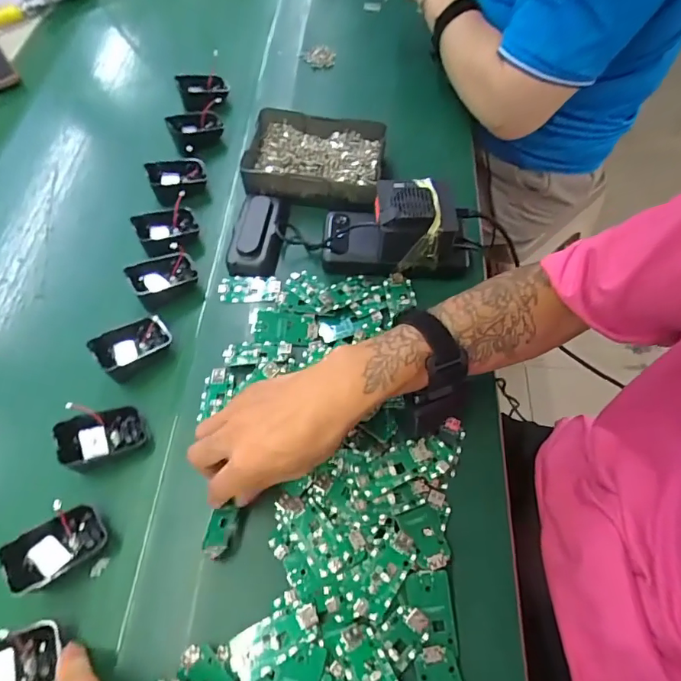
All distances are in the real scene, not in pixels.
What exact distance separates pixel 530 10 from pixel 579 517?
0.543 meters

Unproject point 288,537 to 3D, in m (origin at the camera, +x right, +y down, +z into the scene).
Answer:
(-0.041, 0.158, 0.383)

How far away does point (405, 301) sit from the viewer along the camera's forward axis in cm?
49.0

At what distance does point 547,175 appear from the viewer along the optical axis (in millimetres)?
718

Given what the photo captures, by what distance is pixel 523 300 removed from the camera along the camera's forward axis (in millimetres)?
379

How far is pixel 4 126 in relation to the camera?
73.1cm

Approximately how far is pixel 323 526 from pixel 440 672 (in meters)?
0.129

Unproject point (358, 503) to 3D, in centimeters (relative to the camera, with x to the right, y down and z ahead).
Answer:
(1.4, 13.1, 38.3)

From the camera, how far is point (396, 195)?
463 millimetres

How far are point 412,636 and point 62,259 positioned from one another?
21.06 inches

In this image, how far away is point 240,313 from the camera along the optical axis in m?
0.499

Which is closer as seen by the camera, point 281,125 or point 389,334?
point 389,334

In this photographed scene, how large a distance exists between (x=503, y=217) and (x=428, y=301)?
0.328m

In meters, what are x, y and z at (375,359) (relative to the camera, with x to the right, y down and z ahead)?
(0.026, 0.014, 0.353)

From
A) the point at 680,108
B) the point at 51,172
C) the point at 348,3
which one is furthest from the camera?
the point at 680,108

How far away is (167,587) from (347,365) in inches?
9.82

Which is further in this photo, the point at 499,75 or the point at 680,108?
the point at 680,108

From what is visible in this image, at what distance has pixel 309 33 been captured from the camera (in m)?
0.826

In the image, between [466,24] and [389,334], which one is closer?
[389,334]

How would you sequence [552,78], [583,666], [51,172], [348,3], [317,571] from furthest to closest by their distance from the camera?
[348,3] > [51,172] > [552,78] > [583,666] > [317,571]

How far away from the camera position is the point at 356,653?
0.338 meters

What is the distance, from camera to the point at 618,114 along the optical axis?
2.203 ft

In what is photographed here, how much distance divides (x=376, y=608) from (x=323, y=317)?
26.4cm
